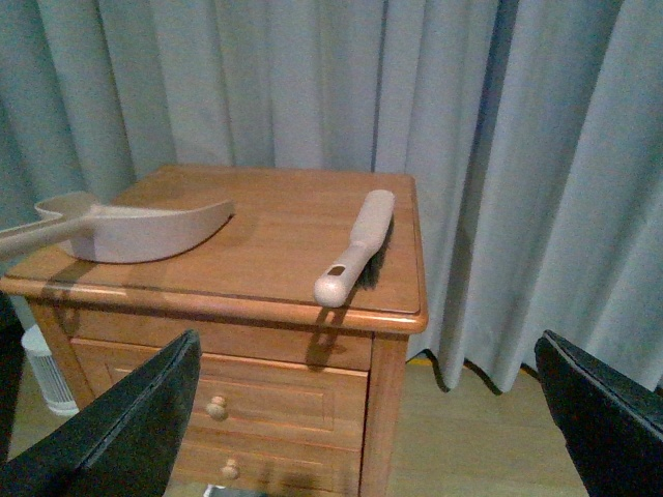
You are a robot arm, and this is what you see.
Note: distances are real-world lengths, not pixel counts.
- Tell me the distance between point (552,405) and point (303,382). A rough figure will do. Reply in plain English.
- From point (552,405) to point (303,382) it is 43cm.
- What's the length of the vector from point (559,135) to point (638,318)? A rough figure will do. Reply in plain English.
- Between point (559,135) and point (638,318), the distance is 46cm.
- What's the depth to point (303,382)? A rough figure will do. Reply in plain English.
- From the viewpoint of this photo, point (303,382) is 49cm away.
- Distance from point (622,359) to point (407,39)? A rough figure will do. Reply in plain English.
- The segment joining point (407,39) and point (622,359) has a length of 85cm.
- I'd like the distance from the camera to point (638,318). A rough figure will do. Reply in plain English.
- The distance from the camera to point (638,318) is 86cm.
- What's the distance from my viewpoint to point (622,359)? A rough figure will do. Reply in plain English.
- The image puts point (622,359) at a depth of 94cm.
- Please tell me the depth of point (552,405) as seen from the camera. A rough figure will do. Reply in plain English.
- Point (552,405) lies at roughly 9cm from the camera.
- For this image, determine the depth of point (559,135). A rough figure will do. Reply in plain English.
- The z-distance from the camera to point (559,135) is 70cm.
